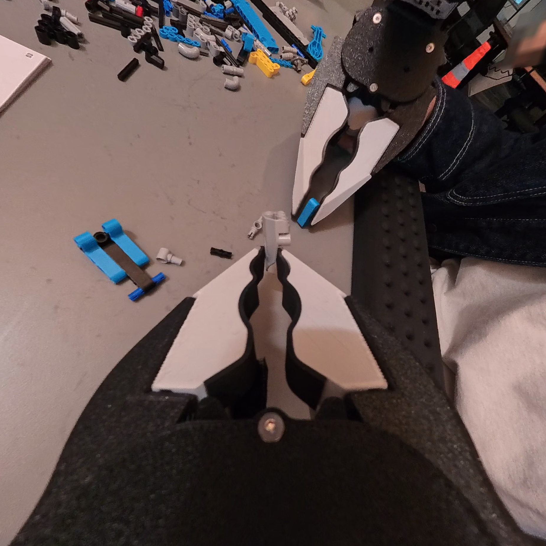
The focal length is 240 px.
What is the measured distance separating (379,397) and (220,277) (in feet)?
0.24

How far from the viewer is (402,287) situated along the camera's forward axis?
231mm

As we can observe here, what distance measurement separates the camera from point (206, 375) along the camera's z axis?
0.07 metres

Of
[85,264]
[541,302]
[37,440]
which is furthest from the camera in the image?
[541,302]

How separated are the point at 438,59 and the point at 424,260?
6.86 inches

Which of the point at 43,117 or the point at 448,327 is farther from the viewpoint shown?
the point at 448,327

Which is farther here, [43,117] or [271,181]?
[271,181]

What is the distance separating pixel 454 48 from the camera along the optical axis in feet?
6.00

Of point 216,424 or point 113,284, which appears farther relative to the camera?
point 113,284

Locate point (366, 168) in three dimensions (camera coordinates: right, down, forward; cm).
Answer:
(7.8, -8.7, 19.8)

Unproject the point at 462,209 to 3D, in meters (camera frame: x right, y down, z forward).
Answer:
(0.224, -0.075, 0.281)

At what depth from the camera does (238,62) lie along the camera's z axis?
27.2 centimetres

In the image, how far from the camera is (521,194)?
0.23 m

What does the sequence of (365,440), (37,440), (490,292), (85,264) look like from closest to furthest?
(365,440)
(37,440)
(85,264)
(490,292)

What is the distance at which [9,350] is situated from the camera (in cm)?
11.8

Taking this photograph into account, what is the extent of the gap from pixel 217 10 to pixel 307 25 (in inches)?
7.64

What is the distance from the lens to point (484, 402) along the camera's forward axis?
215 millimetres

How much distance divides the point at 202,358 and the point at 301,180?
17.8 cm

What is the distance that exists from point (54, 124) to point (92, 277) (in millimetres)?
115

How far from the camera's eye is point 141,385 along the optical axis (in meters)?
0.06

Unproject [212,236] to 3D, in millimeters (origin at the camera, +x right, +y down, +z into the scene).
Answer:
(-47, -29, 187)

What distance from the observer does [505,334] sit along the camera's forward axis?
8.52 inches

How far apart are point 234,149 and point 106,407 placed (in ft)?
0.75
